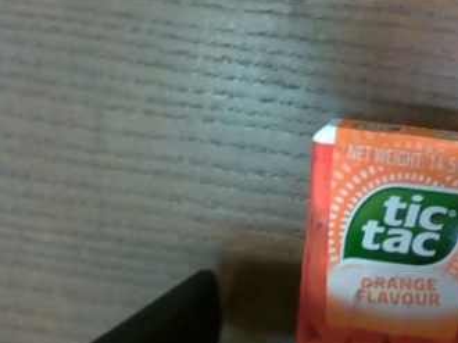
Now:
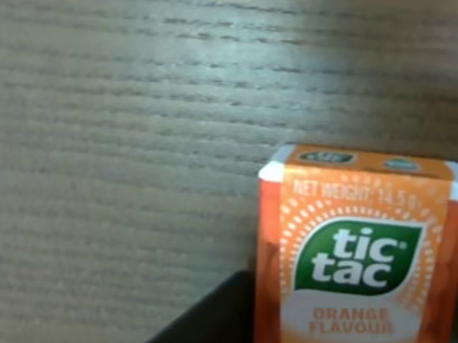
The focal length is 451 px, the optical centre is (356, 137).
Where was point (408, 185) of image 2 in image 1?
moved
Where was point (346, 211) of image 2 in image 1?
moved
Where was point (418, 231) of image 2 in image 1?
moved
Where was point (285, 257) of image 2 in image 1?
moved
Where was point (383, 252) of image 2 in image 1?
moved
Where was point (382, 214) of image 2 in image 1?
moved
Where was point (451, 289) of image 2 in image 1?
on the gripper
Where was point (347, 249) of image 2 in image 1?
moved
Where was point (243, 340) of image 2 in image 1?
on the gripper
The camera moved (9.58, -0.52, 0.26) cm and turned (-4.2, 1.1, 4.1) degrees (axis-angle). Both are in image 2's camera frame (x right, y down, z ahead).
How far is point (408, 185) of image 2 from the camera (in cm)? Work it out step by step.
Same point in image 1: it moved, so can't triangulate
Depth by eye ≈ 7.4 cm
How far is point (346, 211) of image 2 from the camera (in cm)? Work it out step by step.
Same point in image 1: it moved, so can't triangulate
Depth by eye ≈ 7.5 cm
